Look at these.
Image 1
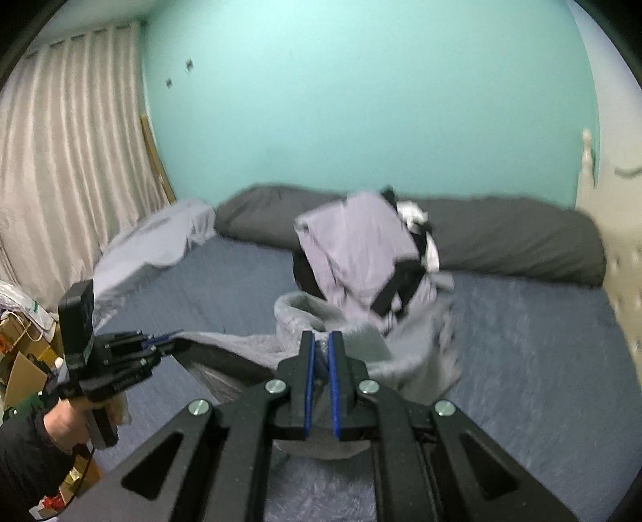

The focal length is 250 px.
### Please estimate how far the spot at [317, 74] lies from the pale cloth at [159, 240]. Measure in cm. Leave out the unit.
124.5

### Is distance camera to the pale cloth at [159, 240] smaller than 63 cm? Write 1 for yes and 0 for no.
0

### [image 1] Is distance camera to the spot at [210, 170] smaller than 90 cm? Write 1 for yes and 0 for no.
0

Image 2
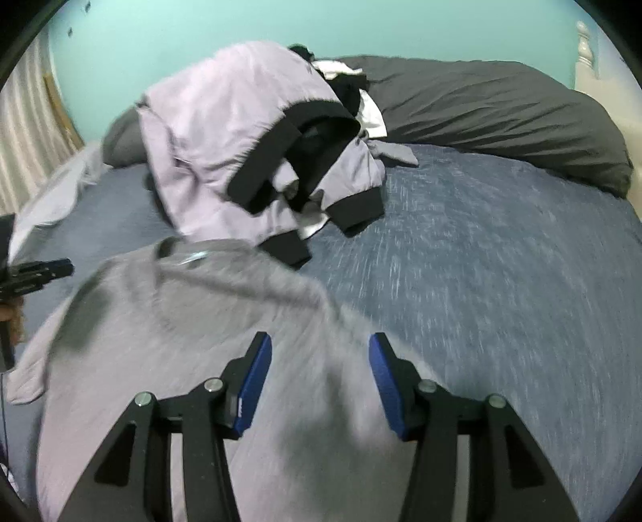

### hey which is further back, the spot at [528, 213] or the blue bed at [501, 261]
spot at [528, 213]

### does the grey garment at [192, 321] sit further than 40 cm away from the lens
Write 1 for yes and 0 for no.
0

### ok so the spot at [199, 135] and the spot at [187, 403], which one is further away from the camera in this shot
spot at [199, 135]

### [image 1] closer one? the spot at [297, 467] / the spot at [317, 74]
spot at [297, 467]

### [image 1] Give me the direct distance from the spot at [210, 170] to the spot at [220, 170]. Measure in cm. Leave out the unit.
10.6

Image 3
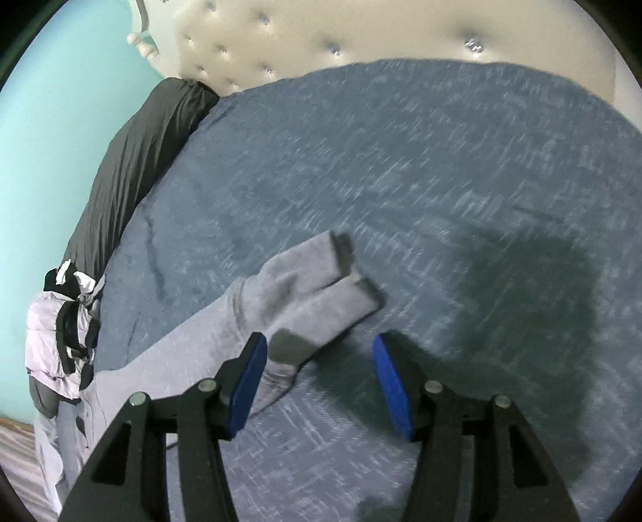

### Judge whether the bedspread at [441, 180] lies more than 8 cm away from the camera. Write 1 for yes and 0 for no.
1

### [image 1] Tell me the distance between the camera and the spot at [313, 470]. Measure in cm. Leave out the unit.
36.7

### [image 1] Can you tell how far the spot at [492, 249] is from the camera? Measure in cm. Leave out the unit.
67.1

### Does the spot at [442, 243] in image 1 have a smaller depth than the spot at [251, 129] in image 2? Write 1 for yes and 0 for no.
0

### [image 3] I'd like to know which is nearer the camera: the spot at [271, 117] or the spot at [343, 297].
spot at [343, 297]

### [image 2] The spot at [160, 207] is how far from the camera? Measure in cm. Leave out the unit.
34.2

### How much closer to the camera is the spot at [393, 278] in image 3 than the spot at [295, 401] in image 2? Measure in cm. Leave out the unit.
4.7

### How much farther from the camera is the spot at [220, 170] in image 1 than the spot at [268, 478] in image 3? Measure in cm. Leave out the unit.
132.1

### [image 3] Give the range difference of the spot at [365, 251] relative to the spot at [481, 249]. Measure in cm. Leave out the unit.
3.8

